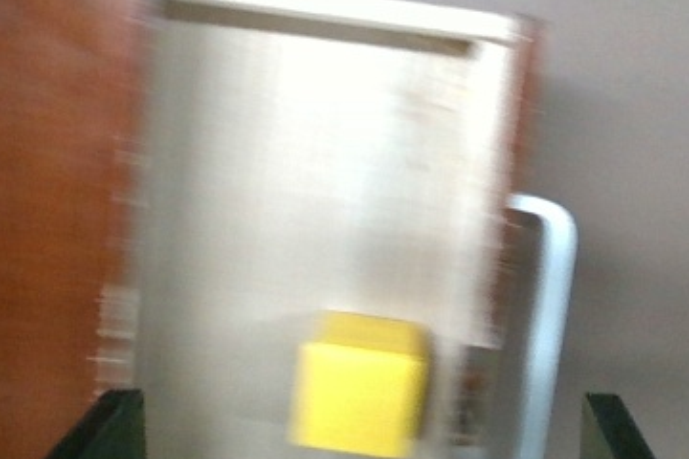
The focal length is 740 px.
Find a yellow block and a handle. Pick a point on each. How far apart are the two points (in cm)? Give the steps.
Yellow block: pixel (360, 373), depth ≈ 33.1 cm
Handle: pixel (555, 245), depth ≈ 35.4 cm
Gap across the image ≈ 10.6 cm
Depth gap = 35.4 - 33.1 = 2.3 cm
Distance = √(gap across the image² + depth gap²) = √(10.6² + 2.3²) = 10.8 cm
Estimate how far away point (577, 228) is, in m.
0.49
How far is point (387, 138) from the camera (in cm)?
37.4
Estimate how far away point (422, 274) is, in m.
0.38
